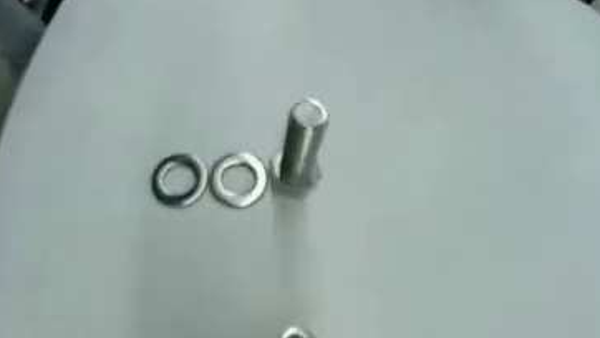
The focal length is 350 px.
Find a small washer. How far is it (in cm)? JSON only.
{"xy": [237, 159], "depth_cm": 21.9}
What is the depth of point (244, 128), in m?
0.23
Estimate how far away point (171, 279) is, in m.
0.19
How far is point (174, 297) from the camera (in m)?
0.19
